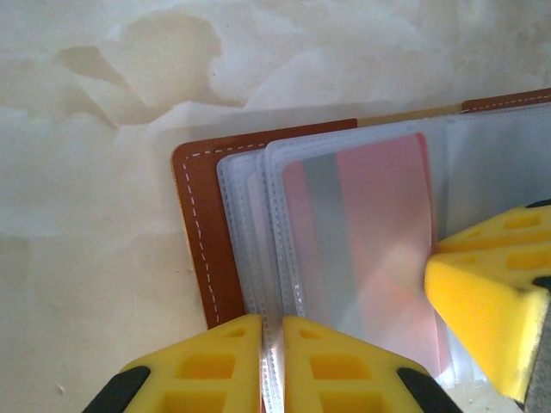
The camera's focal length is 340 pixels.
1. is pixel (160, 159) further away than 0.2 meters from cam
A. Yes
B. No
B
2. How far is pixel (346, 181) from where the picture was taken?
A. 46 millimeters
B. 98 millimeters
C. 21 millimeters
B
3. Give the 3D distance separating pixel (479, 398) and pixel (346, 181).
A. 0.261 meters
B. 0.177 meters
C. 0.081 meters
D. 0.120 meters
D
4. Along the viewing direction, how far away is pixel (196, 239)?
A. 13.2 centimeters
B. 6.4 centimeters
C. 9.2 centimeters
C
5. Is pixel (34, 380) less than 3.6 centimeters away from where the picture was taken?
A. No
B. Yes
A
